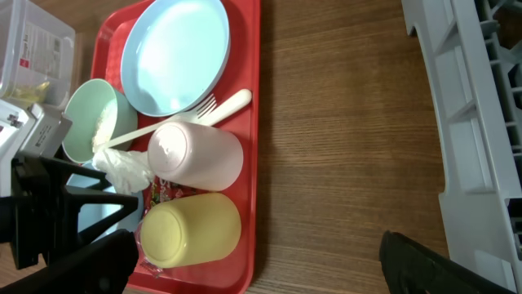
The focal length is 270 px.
Relative to my fingertips, how far to the side is the red tray at (222, 276)?
Answer: Left 4.1cm.
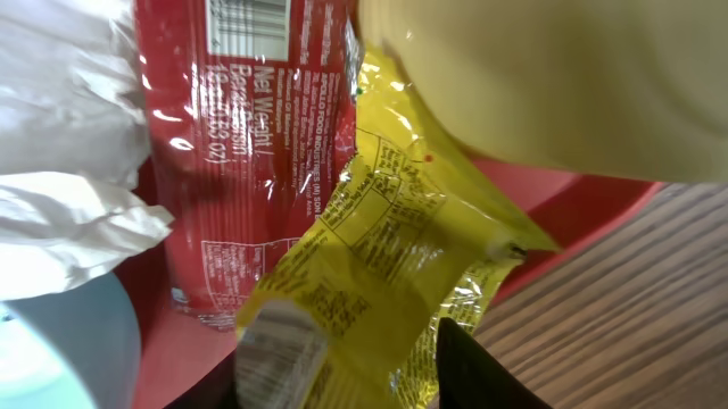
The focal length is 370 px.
Relative to my fingertips, how far to the side is the white tissue at (76, 223)?
Answer: Left 5.2cm.
